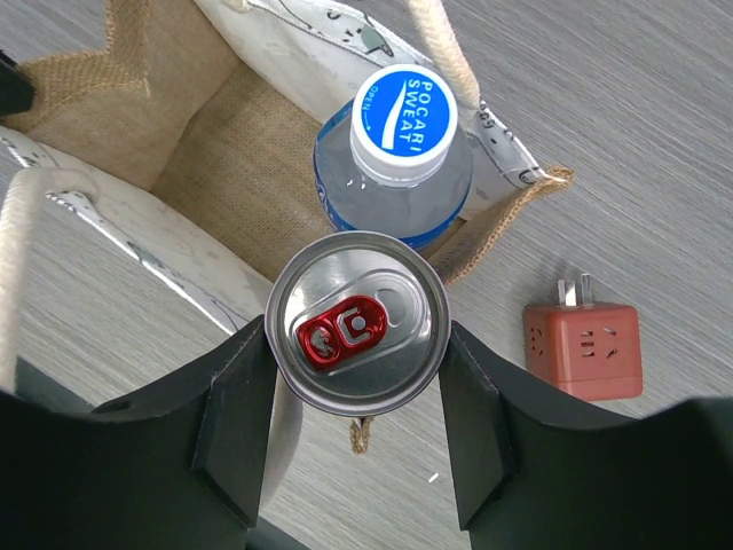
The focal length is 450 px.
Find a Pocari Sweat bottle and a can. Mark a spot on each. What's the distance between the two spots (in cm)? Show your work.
Pocari Sweat bottle: pixel (393, 160), depth ≈ 12.2 cm
Can: pixel (357, 315), depth ≈ 12.2 cm
Difference across the image ≈ 4.3 cm
Depth difference = 12.2 − 12.2 = 0.0 cm
Straight-line distance = √(difference across the image² + depth difference²) = √(4.3² + 0.0²) = 4.3 cm
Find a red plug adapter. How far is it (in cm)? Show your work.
Pixel: (584, 348)
Opposite edges: (526, 341), (638, 334)
Size in pixels = √((638 − 526)² + (341 − 334)²) = 112 px
Physical size ≈ 6.8 cm
Depth = focal length × physical size ÷ size in pixels = 450 × 6.8 ÷ 112 = 27.3 cm
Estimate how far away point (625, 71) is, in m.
0.325
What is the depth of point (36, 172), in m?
0.164
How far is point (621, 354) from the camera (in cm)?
27.1
